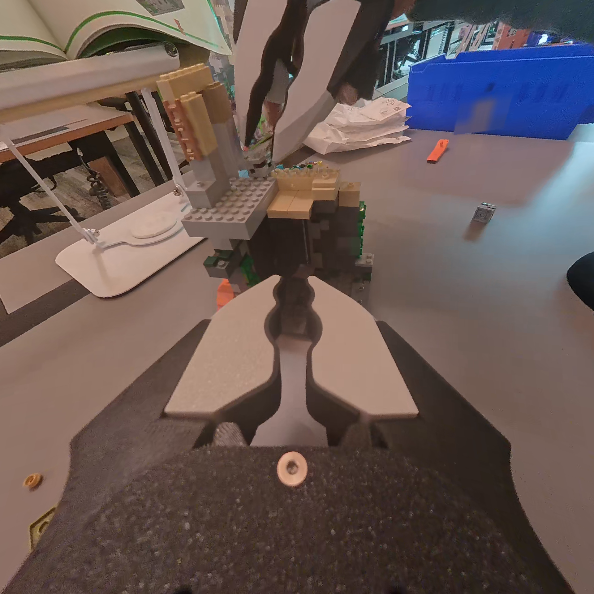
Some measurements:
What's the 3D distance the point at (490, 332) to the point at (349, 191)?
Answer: 6.1 inches
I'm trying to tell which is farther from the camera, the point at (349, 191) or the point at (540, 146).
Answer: the point at (540, 146)
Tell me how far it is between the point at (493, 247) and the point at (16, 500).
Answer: 16.7 inches
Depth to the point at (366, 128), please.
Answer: 18.5 inches
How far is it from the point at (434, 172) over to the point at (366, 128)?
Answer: 7.0 inches
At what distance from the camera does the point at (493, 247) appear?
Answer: 10.0 inches
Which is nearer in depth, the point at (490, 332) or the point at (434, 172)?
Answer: the point at (490, 332)
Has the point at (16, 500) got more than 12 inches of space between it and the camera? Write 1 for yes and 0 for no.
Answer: 0
